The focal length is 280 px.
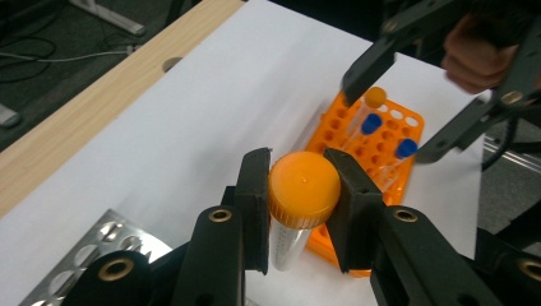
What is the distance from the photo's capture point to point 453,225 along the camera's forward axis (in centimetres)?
35.7

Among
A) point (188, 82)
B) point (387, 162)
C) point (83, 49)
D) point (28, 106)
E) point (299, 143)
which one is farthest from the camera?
point (83, 49)

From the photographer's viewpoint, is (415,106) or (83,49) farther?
(83,49)

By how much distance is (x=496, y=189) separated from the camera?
1.200 meters

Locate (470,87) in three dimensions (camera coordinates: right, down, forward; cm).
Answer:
(15.6, -5.1, 21.4)

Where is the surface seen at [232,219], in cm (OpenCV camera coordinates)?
(-0.9, 1.7, 7.0)

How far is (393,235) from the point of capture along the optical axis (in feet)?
0.211

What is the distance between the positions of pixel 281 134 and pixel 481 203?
1175mm

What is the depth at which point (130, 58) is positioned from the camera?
486 millimetres

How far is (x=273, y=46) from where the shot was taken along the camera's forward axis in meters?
0.507

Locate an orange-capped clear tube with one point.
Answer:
(305, 190)

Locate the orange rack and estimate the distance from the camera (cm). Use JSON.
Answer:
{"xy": [332, 126], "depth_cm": 37.4}

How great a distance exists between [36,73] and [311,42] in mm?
1409

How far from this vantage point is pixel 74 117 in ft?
1.340

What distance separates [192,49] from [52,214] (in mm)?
345

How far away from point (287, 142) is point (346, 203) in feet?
1.060

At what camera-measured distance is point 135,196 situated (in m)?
0.333

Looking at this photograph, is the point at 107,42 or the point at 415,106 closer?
the point at 415,106

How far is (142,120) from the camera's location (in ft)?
1.288
